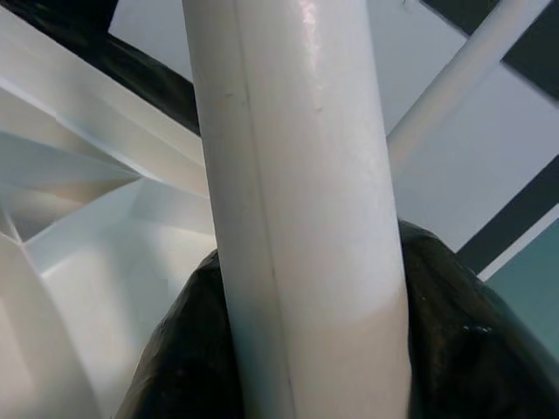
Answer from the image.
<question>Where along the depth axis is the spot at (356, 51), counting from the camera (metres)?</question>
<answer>That's 0.060 metres.</answer>
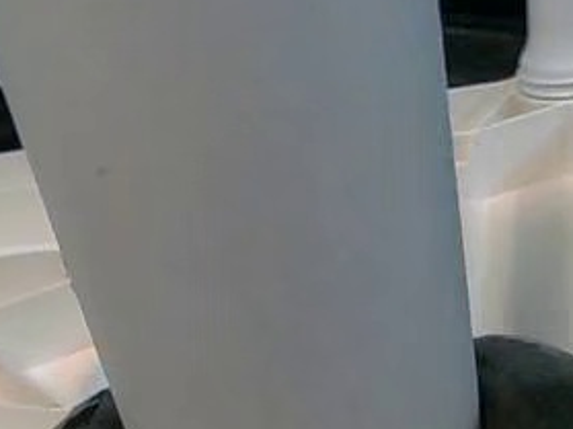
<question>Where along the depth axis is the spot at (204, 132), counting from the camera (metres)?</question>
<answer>That's 0.061 metres.</answer>
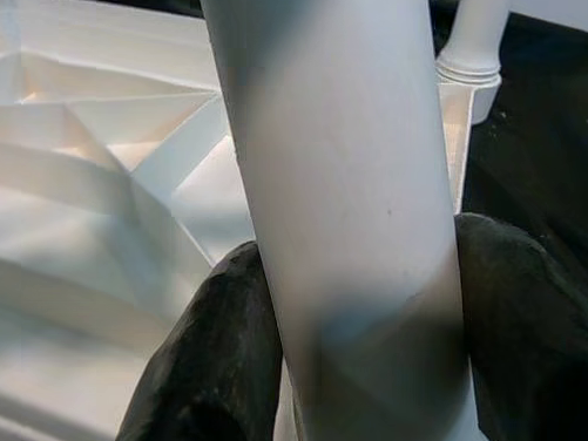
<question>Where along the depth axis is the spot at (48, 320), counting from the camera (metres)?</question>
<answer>That's 0.192 metres.</answer>
